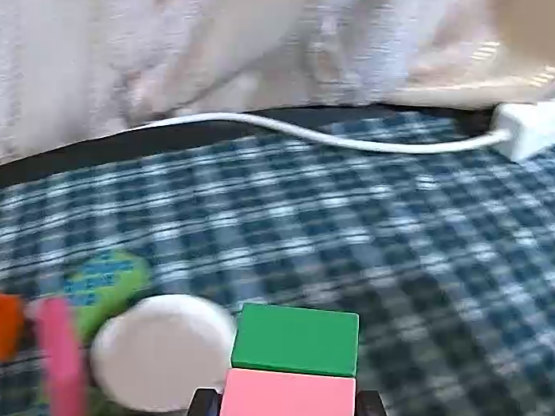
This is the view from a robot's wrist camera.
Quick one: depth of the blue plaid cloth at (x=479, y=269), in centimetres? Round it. 29 centimetres.
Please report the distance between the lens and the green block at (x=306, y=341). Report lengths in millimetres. 122 millimetres.
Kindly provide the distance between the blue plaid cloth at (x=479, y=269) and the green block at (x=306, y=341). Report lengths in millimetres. 204 millimetres.
